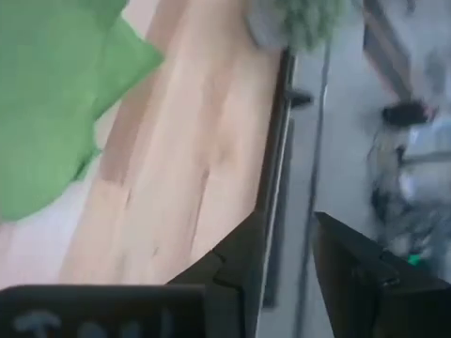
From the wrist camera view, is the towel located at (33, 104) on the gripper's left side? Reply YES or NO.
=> YES
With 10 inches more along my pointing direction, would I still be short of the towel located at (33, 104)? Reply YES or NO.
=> NO
